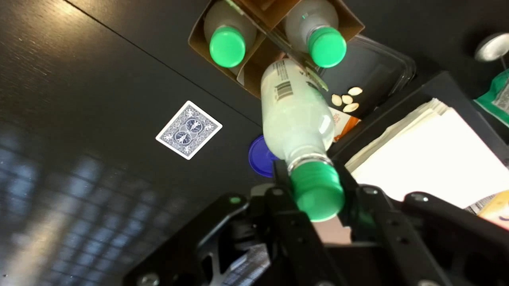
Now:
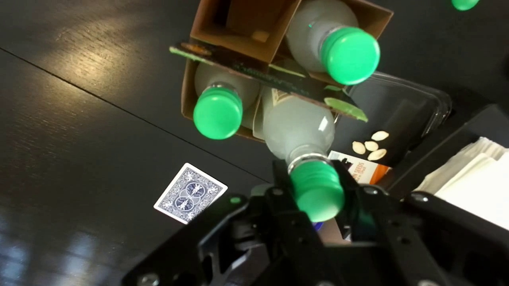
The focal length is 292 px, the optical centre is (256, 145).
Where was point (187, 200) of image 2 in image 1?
[185, 134]
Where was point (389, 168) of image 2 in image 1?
[359, 120]
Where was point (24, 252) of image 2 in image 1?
[33, 171]
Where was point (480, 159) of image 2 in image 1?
[427, 114]
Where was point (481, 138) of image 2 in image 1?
[433, 99]
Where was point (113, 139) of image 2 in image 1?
[125, 73]
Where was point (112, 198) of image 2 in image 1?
[118, 127]
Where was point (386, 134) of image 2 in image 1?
[360, 90]
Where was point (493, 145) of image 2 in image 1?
[440, 105]
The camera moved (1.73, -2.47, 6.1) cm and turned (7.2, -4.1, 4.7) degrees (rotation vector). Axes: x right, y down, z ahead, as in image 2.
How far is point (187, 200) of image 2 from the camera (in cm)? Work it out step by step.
Match in image 1: (185, 134)
Lens distortion: small
Without the rotation = (185, 134) rotated by (-7.2, 4.1, -4.7) degrees = (207, 176)
Disparity in y = 176 - 200 = -24 px
Pixels from centre = 176 - 145 = 31 px
Depth = (focal length * move down - pixels from centre * move ahead) / disparity = (292 * (-2.47) - 31 * 6.1) / (-24) = (-721.24 - 189.1) / (-24) = -910.34 / (-24) = 37.9 cm
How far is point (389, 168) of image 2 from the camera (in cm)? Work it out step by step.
Match in image 1: (359, 120)
Lens distortion: small
Without the rotation = (359, 120) rotated by (-7.2, 4.1, -4.7) degrees = (382, 147)
Disparity in y = 147 - 168 = -21 px
Pixels from centre = 147 - 145 = 2 px
Depth = (focal length * move down - pixels from centre * move ahead) / disparity = (292 * (-2.47) - 2 * 6.1) / (-21) = (-721.24 - 12.2) / (-21) = -733.44 / (-21) = 34.9 cm
